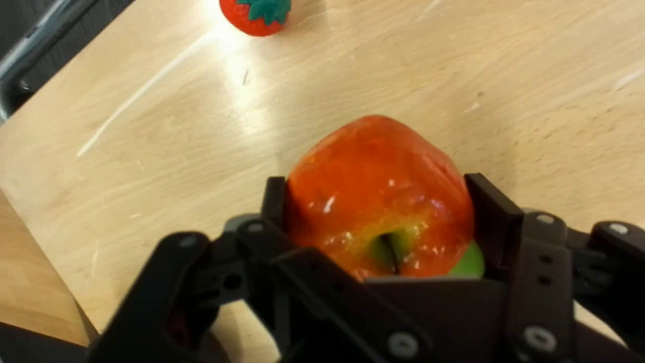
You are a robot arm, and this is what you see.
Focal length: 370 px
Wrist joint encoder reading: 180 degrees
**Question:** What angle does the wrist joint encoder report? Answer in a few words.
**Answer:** 180 degrees

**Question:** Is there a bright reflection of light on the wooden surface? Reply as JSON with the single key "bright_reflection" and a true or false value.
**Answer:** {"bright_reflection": true}

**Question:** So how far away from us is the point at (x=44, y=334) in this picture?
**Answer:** 78.4 cm.

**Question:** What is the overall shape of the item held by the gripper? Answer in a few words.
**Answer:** Roughly round

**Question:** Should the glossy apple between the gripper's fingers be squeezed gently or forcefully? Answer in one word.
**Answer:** Gently

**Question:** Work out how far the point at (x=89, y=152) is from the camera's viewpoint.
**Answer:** 39.2 cm.

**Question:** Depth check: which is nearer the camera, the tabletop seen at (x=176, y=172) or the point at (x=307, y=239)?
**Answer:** The point at (x=307, y=239).

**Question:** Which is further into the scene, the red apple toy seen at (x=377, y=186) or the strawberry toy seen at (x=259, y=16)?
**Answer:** The strawberry toy.

